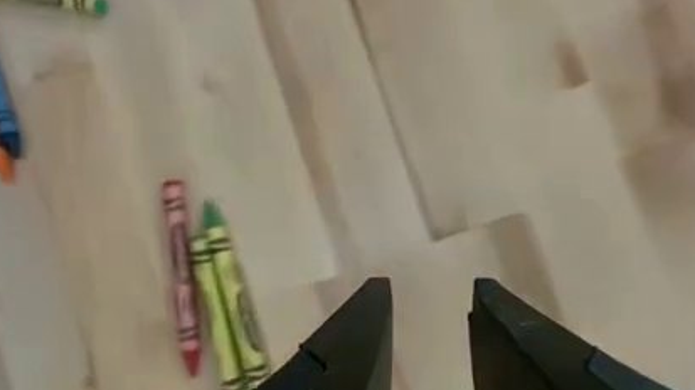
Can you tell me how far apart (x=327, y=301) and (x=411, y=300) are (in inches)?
1.51

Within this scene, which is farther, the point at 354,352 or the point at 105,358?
the point at 105,358

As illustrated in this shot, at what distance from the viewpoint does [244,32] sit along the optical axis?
0.883 feet

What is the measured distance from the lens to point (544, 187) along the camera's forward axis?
233 mm

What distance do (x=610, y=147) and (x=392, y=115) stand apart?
9.6 cm

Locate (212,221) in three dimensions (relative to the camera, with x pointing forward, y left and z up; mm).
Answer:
(264, 63, -12)

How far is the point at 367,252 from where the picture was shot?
0.812 feet

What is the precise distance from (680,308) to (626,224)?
41 mm

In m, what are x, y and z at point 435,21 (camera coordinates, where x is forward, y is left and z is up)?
(0.250, -0.040, 0.079)

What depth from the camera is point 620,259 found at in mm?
224

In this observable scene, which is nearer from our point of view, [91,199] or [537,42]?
[537,42]

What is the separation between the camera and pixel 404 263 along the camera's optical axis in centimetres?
24.3

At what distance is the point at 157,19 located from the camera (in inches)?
11.00

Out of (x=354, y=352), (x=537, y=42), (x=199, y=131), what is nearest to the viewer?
(x=354, y=352)

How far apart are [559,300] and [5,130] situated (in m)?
0.28

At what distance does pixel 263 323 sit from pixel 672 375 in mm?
179

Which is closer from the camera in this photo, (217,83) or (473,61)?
(473,61)

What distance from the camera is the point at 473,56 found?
24.5 centimetres

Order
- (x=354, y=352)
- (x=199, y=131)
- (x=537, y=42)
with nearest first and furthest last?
(x=354, y=352) < (x=537, y=42) < (x=199, y=131)

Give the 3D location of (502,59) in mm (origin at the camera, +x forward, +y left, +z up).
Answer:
(242, -69, 60)

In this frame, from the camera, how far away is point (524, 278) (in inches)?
9.12

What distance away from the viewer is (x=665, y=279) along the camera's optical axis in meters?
0.22

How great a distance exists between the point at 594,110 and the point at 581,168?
26 millimetres
